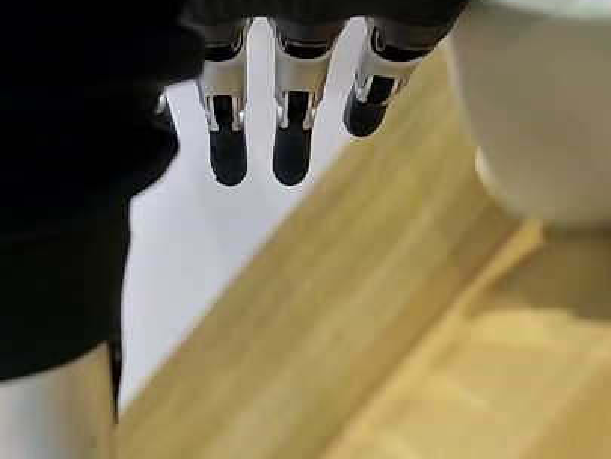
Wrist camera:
depth to point (472, 376) - 14 cm
depth to point (534, 172) - 14 cm
depth to point (500, 239) - 18 cm
depth to point (110, 403) - 7 cm
